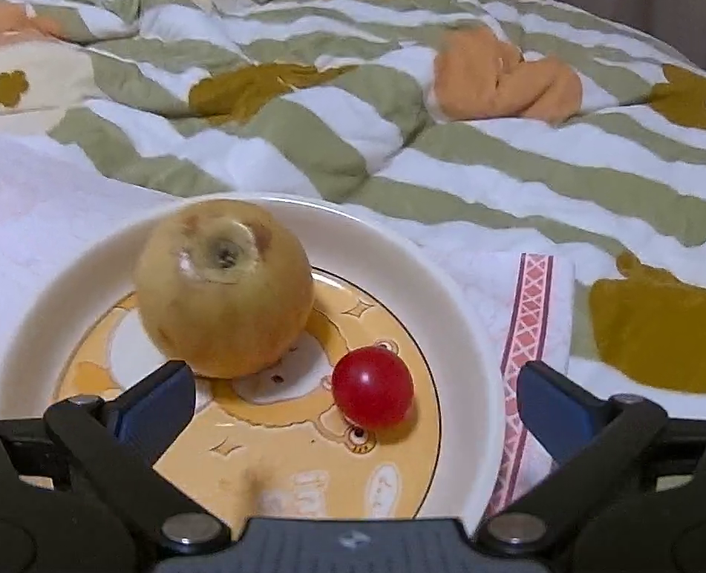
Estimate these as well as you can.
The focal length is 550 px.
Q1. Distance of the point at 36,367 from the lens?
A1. ~208 mm

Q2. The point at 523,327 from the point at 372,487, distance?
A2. ~107 mm

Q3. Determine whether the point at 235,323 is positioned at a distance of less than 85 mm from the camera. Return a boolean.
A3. False

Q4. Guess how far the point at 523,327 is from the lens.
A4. ~256 mm

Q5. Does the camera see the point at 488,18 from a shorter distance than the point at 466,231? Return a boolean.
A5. False

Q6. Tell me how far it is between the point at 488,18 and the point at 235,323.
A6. ~820 mm

